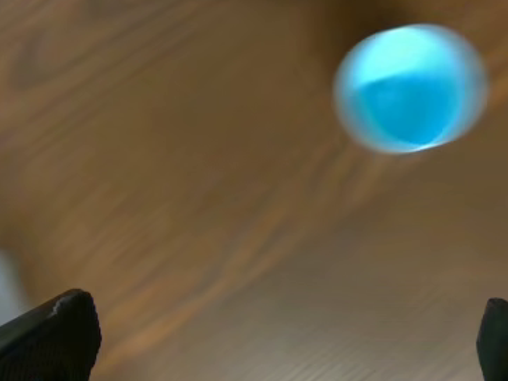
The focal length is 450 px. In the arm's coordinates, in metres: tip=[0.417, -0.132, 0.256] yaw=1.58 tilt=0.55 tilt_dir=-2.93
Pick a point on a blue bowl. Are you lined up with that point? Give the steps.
Blue bowl: pixel (412, 84)
Going straight down, the gripper lands at: (324, 249)
Gap right in the picture ≈ 0.068 m
Gap up in the picture ≈ 0.126 m
Picture right, in the arm's axes = (cos(yaw), sin(yaw)) = (cos(1.58), sin(1.58)) = (-0.009, 1.000)
Picture up, in the arm's axes = (-sin(yaw), cos(yaw)) = (-1.000, -0.009)
Move = gap right × picture right + gap up × picture up = 0.068 × (-0.009, 1.000) + 0.126 × (-1.000, -0.009) = (-0.127, 0.067) m
Target = tip + move = (0.417, -0.132) + (-0.127, 0.067) = (0.290, -0.065) m
Length of the move = √((-0.127)² + 0.067²) = 0.144 m
Lined up (within 0.02 m)? 0.144 ≥ 0.02, so no
